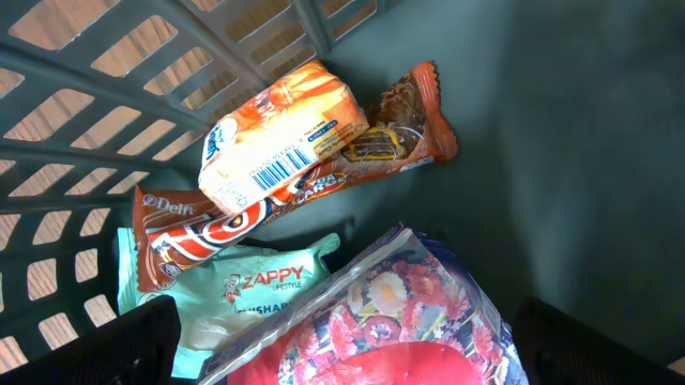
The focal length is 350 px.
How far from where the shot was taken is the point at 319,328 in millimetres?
123

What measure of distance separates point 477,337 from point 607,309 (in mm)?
120

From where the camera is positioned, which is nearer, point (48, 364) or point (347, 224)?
point (48, 364)

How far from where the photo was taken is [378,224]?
196 mm

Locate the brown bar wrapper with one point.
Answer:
(177,231)

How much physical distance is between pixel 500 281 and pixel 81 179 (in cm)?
21.3

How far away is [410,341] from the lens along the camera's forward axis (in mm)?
117

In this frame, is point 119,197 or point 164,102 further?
point 119,197

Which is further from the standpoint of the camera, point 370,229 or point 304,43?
point 370,229

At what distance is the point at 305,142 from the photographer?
5.86 inches

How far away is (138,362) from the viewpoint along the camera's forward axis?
0.263 feet

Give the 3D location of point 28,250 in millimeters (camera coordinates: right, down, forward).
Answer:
(-141, 26, 154)

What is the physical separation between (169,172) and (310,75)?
96mm

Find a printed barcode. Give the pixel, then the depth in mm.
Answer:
(273,169), 151 mm

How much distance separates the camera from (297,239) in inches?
7.90

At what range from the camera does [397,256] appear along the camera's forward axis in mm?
130

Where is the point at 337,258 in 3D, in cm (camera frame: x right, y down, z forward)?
(-0.4, 3.7, 19.7)

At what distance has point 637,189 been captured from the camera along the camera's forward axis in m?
0.18

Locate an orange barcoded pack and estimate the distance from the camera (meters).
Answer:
[284, 135], 0.148 meters

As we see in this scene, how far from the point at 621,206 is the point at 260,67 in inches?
7.90

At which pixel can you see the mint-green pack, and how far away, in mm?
(253,294), 172 mm
